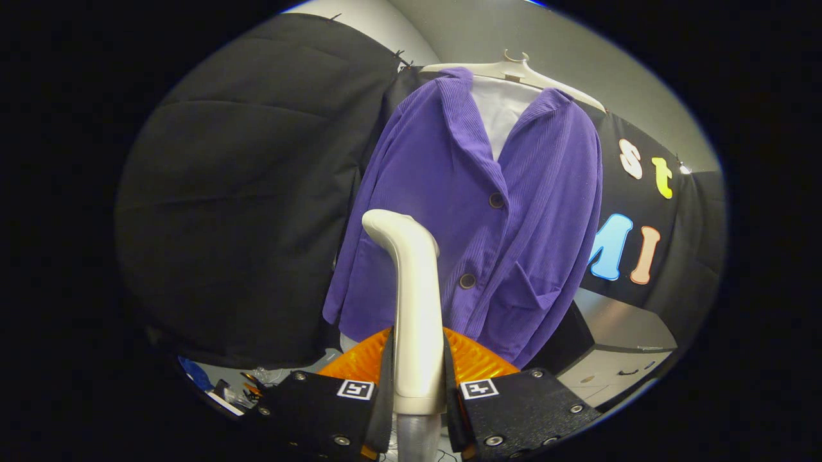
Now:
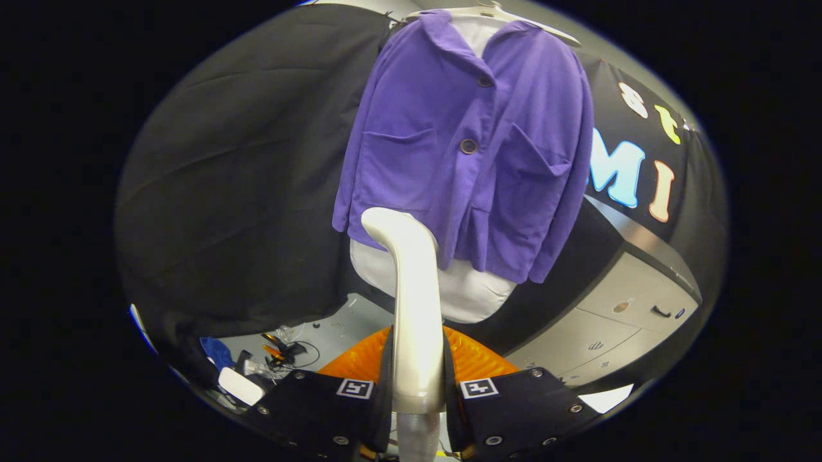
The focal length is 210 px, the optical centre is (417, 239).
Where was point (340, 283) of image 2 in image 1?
[319, 342]
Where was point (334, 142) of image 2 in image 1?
[326, 205]
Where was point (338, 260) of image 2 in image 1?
[318, 321]
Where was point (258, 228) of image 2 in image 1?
[242, 281]
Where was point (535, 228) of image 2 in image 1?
[516, 343]
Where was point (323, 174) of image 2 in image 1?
[311, 236]
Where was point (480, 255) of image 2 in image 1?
hidden
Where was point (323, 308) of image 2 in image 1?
[301, 359]
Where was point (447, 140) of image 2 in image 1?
[447, 264]
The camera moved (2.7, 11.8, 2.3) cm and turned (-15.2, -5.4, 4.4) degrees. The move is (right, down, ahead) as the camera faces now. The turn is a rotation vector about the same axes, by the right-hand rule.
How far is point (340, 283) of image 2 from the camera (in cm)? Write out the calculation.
Same point in image 1: (319, 342)
Lens distortion: too large to triangulate
Depth ≈ 116.5 cm
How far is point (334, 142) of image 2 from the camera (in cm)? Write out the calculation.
Same point in image 1: (326, 205)
Lens distortion: too large to triangulate
Depth ≈ 73.3 cm
